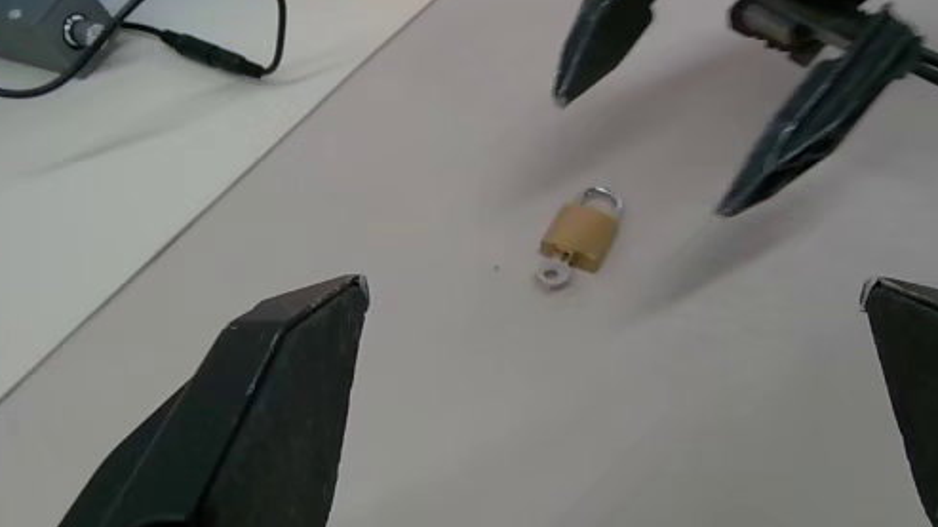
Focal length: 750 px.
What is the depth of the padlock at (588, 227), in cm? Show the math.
Actual size ≈ 2.4 cm
Endpoints: (557, 214), (613, 238)
Apparent size = √((613 - 557)² + (238 - 214)²) = 61 px
Distance = focal length · actual size / apparent size = 750 · 2.4 / 61 = 29.5 cm
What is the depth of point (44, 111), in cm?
35.8
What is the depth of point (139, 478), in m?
0.060
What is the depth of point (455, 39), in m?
0.397
